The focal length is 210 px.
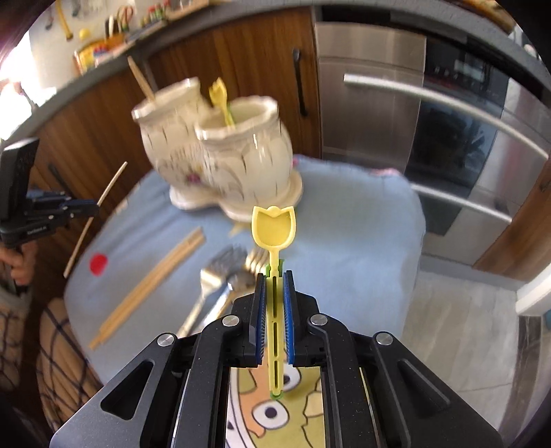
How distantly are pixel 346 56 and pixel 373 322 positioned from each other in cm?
40.5

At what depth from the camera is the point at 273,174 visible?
0.187 metres

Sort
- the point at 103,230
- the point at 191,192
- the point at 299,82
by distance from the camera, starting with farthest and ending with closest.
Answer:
1. the point at 299,82
2. the point at 103,230
3. the point at 191,192

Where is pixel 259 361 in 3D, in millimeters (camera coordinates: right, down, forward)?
(-6, 49, 67)

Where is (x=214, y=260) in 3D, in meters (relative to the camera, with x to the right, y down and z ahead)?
(-0.063, 0.034, 0.210)

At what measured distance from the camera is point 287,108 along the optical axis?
0.409 metres

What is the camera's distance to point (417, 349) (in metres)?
0.502

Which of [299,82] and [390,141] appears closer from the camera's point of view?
[299,82]

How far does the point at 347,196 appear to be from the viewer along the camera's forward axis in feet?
0.787

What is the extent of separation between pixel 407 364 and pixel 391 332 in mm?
118

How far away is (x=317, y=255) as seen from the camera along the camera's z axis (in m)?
0.204

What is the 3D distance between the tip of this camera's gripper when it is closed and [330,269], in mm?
80

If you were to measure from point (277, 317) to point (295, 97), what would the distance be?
42.3 centimetres

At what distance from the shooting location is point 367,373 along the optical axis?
0.194 feet

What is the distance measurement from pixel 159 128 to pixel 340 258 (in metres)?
0.219

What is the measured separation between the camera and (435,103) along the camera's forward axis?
0.231 meters

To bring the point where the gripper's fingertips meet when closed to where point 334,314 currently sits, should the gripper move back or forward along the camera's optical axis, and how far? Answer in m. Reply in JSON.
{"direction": "forward", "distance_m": 0.035}

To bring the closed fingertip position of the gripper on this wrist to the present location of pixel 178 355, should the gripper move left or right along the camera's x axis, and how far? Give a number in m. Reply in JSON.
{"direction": "left", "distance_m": 0.037}

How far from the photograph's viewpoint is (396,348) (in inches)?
2.24

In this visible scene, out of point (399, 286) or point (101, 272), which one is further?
point (101, 272)

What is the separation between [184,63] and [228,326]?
576mm

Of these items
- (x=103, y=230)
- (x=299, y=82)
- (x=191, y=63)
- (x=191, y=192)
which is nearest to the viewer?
(x=191, y=192)

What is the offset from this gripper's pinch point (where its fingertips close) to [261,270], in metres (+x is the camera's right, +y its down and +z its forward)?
(-0.015, 0.004, 0.071)

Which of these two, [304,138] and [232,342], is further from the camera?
[304,138]

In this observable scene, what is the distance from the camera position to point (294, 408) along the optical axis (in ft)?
0.388

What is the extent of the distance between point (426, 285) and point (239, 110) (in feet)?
2.658

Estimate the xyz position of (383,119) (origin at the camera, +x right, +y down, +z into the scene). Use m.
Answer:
(0.213, -0.214, 0.341)
